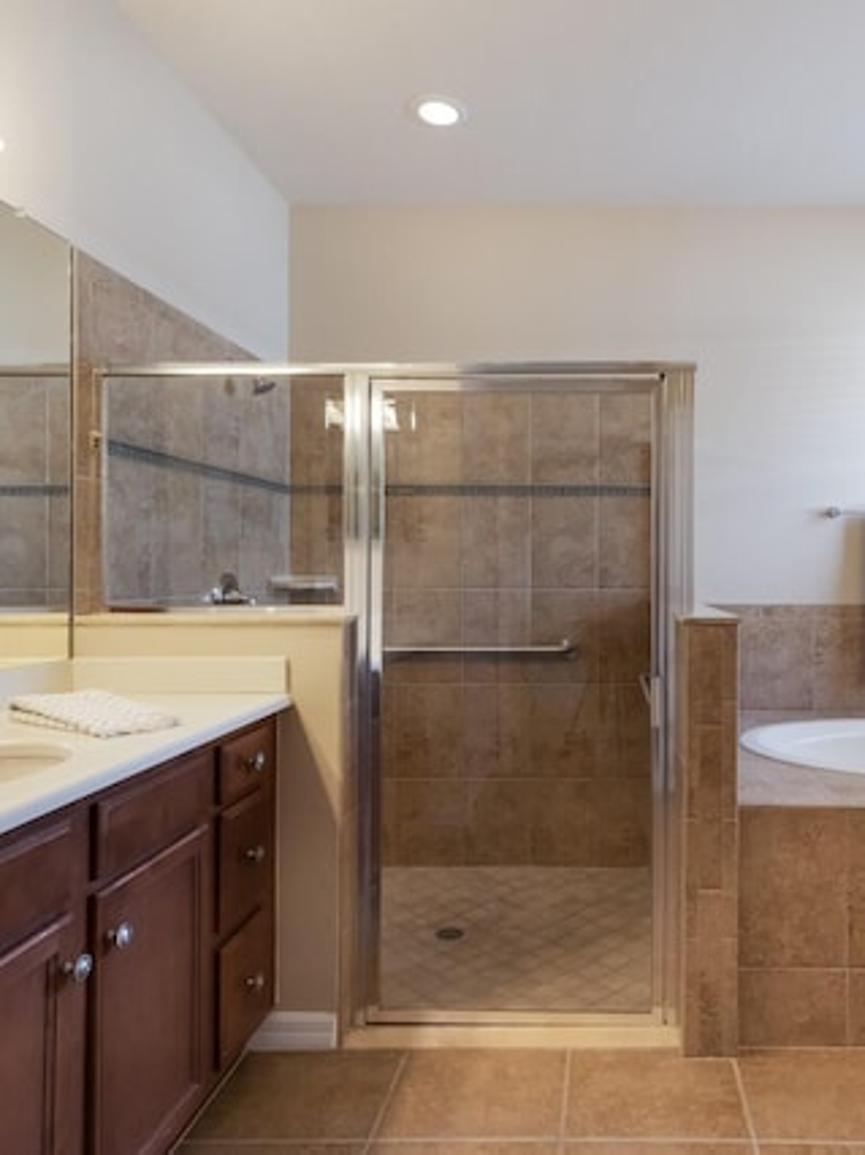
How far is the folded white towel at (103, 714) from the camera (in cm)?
152.0
